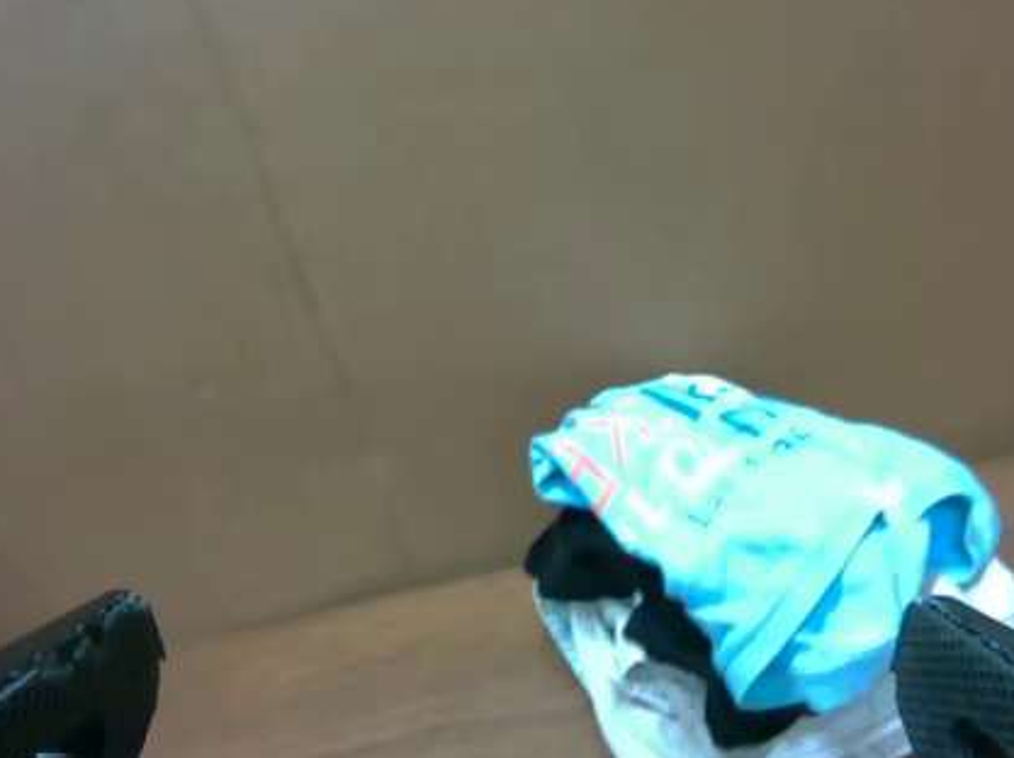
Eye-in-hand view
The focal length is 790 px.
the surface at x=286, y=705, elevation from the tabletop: 0cm.
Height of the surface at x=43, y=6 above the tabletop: 51cm.
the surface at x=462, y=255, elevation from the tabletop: 29cm.
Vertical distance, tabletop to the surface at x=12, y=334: 32cm.
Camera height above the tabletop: 45cm.
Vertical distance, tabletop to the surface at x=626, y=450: 18cm.
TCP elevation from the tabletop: 38cm.
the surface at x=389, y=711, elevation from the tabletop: 0cm.
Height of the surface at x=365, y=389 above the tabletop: 20cm.
